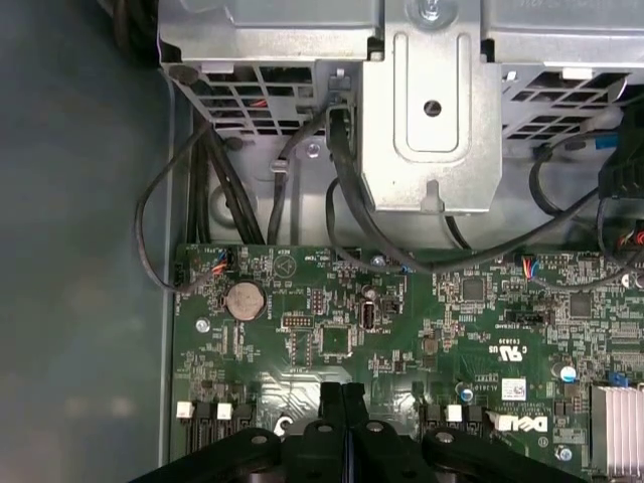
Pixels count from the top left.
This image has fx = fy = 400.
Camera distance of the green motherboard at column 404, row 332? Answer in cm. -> 21.5
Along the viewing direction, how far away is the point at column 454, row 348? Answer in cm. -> 21.4
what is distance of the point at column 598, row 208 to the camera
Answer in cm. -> 20.8
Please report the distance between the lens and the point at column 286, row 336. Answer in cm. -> 21.6
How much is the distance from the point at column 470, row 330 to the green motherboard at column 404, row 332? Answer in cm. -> 3.6
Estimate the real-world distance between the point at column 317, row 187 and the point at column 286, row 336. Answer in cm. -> 8.6
